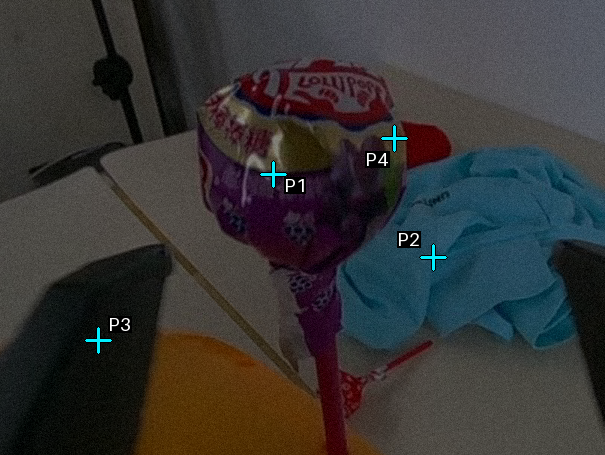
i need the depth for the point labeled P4 12.1 cm
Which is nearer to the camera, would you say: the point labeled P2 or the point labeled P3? the point labeled P3
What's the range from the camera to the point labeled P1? 11.6 cm
